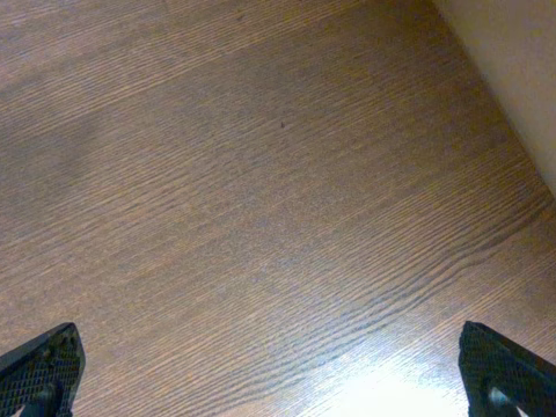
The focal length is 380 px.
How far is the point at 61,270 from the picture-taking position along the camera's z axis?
0.926 feet

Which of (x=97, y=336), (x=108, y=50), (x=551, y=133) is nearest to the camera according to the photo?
(x=97, y=336)

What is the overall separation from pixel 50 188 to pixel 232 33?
0.210 metres

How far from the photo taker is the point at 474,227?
350 mm

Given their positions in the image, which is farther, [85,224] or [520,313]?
[520,313]

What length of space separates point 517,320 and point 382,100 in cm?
23.2

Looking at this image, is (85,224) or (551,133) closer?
(85,224)

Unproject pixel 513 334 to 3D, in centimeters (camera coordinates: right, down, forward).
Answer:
(20.6, 11.0, 33.6)

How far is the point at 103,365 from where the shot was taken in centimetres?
27.5

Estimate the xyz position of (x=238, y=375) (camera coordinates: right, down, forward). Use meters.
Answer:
(-0.031, 0.130, 0.290)

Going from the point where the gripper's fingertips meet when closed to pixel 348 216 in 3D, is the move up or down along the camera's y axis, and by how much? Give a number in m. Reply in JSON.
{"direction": "up", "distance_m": 0.028}

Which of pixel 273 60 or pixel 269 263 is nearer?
pixel 269 263

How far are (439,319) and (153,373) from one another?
0.784ft

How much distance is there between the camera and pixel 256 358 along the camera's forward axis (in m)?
0.294

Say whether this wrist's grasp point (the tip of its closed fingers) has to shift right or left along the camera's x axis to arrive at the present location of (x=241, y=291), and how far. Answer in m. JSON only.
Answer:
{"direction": "left", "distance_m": 0.026}

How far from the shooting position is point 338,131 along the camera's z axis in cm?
34.6

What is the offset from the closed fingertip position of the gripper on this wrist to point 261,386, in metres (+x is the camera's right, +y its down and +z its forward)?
(-0.009, 0.104, 0.196)

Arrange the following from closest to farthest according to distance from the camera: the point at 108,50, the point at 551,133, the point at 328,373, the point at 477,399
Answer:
the point at 477,399 → the point at 328,373 → the point at 108,50 → the point at 551,133

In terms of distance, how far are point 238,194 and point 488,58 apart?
282 mm

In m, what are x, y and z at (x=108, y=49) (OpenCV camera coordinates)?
(-0.150, -0.141, 0.323)

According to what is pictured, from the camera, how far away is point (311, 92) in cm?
34.9

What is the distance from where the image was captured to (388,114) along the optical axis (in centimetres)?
35.9

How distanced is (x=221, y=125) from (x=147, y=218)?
10.2 cm

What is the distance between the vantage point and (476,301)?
0.336 meters

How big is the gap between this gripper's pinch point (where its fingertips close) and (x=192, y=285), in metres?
0.214

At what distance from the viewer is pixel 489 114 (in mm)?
378

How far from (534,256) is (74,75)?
443mm
